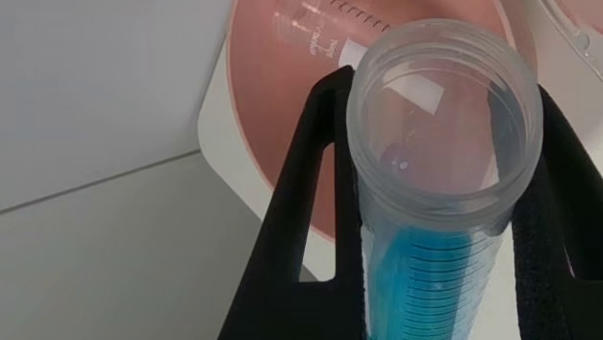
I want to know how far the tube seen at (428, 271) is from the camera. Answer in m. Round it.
0.11 m
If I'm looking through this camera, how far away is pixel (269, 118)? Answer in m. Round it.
0.31 m
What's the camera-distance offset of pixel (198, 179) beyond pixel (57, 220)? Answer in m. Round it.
0.09 m
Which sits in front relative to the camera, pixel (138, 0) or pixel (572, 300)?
pixel (572, 300)
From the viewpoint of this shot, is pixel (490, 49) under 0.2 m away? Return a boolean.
true
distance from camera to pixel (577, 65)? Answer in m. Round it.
0.27 m
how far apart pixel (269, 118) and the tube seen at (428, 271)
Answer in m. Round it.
0.21 m
